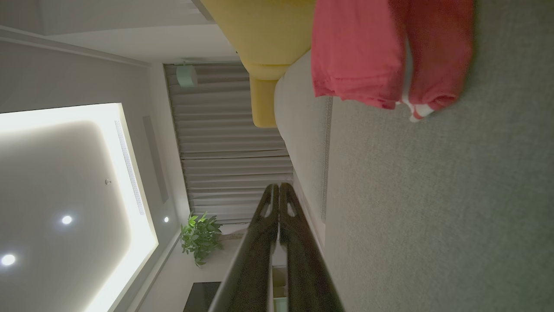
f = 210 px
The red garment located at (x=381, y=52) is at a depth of 13cm.
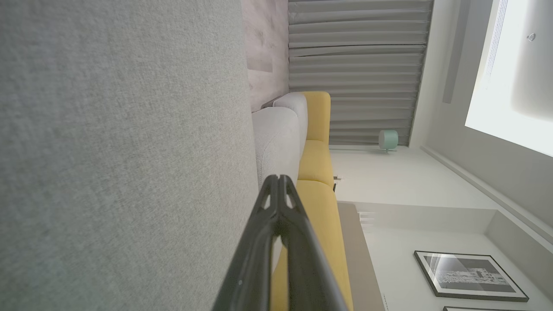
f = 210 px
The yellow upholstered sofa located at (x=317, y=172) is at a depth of 187cm.
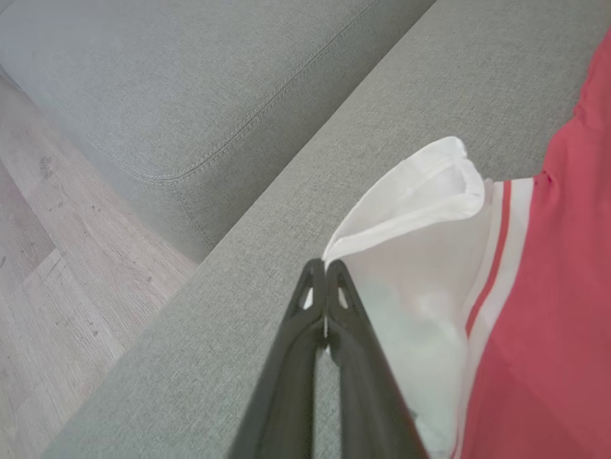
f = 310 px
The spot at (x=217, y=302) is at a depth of 21cm.
